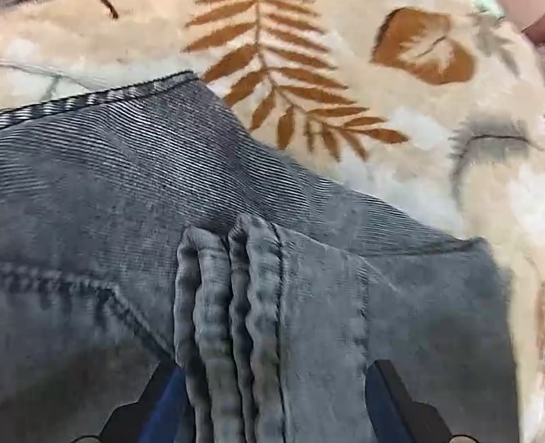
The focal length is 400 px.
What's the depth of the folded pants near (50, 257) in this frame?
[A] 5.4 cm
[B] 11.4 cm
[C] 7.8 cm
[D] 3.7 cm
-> B
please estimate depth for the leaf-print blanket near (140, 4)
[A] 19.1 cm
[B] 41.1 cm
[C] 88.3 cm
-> A
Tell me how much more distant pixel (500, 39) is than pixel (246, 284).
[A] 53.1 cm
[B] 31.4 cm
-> B
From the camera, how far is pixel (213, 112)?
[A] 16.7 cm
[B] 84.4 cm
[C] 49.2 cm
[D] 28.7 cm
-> A
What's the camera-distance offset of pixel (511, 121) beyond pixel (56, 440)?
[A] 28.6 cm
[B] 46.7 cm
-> A
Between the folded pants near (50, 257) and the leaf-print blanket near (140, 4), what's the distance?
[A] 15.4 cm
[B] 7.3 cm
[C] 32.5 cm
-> A
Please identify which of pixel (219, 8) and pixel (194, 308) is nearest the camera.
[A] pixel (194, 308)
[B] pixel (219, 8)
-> A
